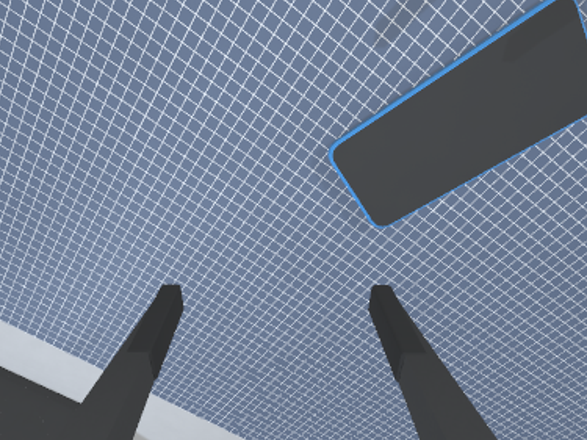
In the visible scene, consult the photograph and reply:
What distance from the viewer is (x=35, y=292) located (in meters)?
0.24

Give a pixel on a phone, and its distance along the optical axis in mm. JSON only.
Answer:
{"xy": [473, 113], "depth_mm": 184}

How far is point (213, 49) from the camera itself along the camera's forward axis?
173 mm

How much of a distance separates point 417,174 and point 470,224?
2.32 inches

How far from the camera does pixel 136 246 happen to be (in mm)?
226

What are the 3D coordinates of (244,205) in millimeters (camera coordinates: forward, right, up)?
(214, -34, 10)

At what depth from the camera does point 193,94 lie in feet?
0.60

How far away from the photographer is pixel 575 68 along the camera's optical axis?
0.577ft

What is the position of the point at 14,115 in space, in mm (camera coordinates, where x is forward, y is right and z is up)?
(185, -179, 68)

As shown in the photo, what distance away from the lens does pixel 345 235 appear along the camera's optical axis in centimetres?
22.5

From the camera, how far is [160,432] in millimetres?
1297

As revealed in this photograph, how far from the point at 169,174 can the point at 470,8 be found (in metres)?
0.20

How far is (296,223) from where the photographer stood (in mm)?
220
